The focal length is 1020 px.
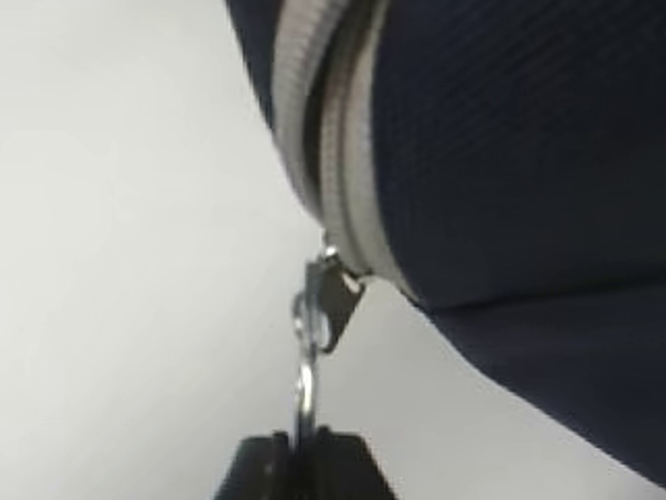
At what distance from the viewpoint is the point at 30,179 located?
1.155ft

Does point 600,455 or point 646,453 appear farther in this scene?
point 600,455

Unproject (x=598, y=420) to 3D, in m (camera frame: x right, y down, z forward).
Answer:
(0.044, 0.028, 0.168)

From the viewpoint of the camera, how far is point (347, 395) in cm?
27.6

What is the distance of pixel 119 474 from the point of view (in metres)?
0.289

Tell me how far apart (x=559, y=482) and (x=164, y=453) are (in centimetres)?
11.0

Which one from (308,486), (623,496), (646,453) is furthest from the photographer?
(623,496)

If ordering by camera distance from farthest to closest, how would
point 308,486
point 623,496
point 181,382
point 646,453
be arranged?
point 181,382 > point 623,496 > point 646,453 > point 308,486

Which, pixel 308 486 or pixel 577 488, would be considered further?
pixel 577 488

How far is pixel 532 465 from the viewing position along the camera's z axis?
0.250 m

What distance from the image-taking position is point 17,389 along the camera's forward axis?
31.4 centimetres

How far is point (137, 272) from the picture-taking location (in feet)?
1.043

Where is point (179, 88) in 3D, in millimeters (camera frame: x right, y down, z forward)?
(-52, -55, 346)

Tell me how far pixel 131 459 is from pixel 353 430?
2.65 inches

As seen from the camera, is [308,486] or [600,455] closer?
[308,486]

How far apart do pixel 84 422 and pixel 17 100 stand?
134 millimetres

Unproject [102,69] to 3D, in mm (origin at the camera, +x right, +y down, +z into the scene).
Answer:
(-82, -64, 362)

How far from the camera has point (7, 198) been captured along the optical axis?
1.154 feet

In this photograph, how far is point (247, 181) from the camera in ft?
1.045

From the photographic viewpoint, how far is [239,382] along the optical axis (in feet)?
0.946

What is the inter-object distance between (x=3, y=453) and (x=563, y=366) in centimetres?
20.6

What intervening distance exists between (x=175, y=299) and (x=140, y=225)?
32mm

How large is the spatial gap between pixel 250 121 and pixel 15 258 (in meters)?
0.091
